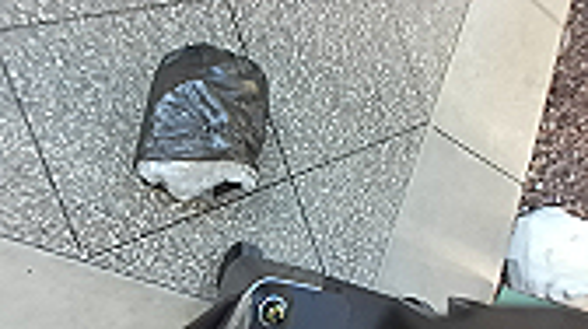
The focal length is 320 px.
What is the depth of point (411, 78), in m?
1.15
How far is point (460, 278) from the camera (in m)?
1.18
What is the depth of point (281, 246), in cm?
92.7
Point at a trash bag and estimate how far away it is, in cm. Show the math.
Position in the image: (208, 113)
Endpoints: (190, 196), (220, 49)
Apparent size = √((220 - 190)² + (196 - 49)²) = 150 px
Real size ≈ 35.4 cm
Distance from the camera = focal length × real size / apparent size = 320 × 35.4 / 150 = 75.5 cm
